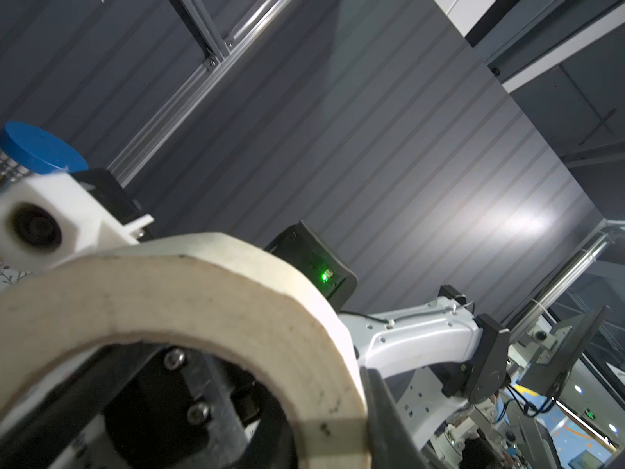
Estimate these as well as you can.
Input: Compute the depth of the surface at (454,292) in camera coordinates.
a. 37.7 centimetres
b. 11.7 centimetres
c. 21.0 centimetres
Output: a
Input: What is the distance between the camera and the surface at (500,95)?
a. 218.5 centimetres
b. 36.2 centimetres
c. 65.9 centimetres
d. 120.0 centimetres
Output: c
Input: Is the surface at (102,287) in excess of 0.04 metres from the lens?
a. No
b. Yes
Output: b
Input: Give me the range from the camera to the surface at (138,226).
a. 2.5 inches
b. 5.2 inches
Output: b
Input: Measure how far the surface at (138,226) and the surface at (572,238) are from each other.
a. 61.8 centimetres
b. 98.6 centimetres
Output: b
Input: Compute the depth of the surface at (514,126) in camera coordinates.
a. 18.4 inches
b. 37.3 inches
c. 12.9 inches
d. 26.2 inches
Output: d
